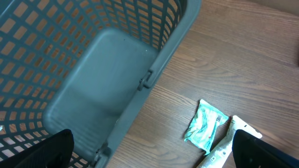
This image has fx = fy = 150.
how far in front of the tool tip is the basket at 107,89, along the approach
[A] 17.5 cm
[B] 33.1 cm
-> B
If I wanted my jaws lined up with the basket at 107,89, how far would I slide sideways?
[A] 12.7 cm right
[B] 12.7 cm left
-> B
